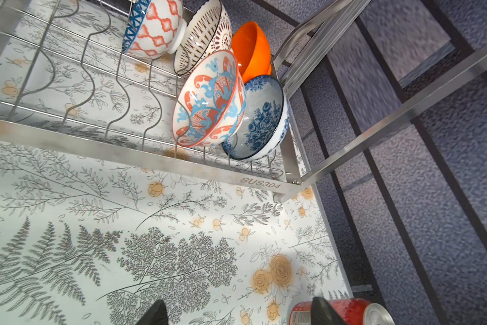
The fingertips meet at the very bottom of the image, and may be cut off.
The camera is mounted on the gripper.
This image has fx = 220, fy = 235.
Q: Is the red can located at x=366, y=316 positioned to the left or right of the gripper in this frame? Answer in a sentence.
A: The side of the gripper that the red can located at x=366, y=316 is on is the right.
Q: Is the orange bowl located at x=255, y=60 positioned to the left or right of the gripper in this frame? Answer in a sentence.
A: The side of the gripper that the orange bowl located at x=255, y=60 is on is the right.
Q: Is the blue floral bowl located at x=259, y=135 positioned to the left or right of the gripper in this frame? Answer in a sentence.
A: The side of the gripper that the blue floral bowl located at x=259, y=135 is on is the right.
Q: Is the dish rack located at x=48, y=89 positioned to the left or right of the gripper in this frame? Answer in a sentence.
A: The side of the gripper that the dish rack located at x=48, y=89 is on is the left.
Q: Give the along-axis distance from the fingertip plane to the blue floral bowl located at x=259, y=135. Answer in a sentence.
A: The forward offset of the blue floral bowl located at x=259, y=135 from the gripper's fingertips along the gripper's pointing direction is 0.29 metres.
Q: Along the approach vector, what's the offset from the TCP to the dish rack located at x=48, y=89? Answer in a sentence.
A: The approach-axis offset between the TCP and the dish rack located at x=48, y=89 is 0.23 metres.
